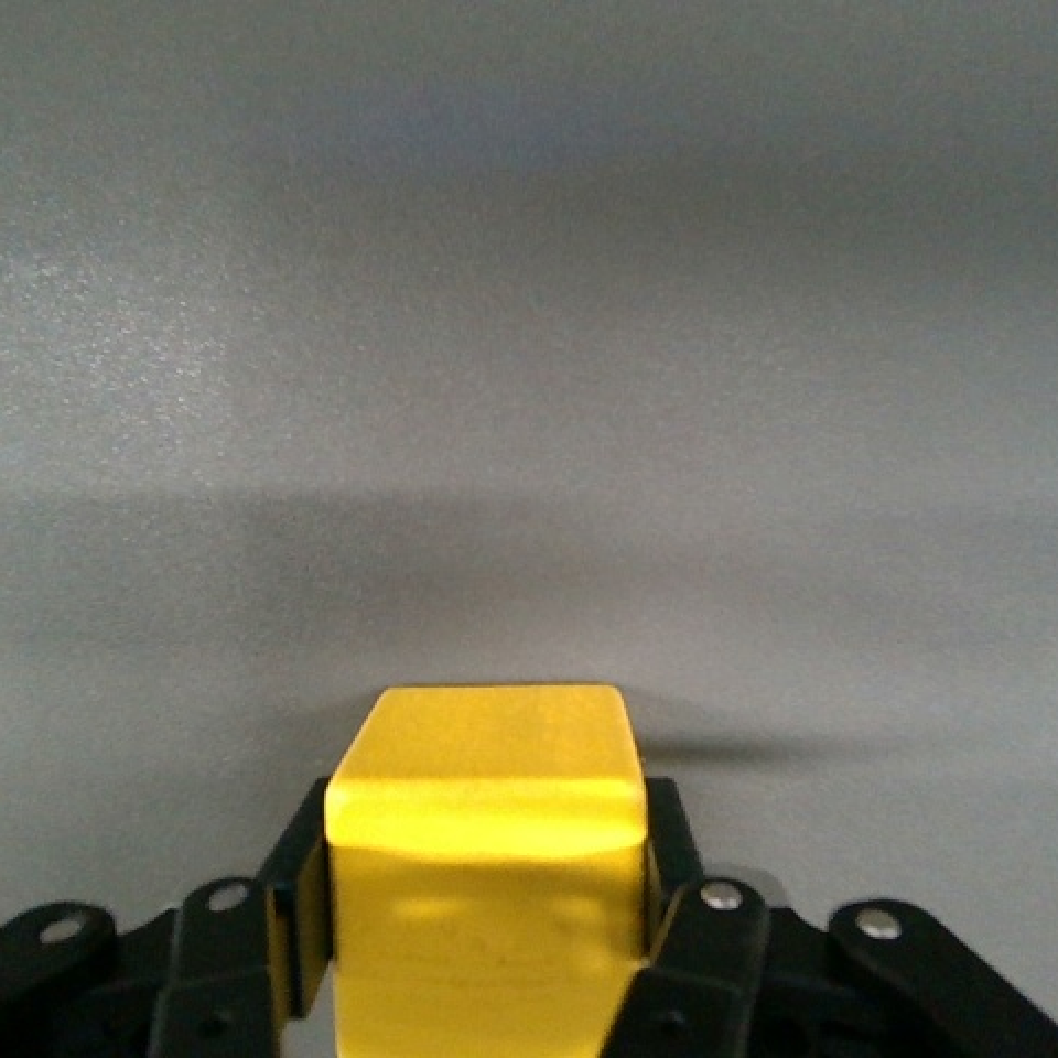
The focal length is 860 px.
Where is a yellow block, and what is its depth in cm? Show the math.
Pixel: (486, 805)
Edge pixels: (331, 871), (644, 871)
Size in the image = 644 - 331 = 313 px
Actual size ≈ 4.7 cm
Depth = focal length · actual size / size in the image = 860 · 4.7 / 313 = 12.9 cm
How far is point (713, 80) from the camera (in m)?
0.162
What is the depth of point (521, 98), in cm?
16.2
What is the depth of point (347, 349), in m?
0.168
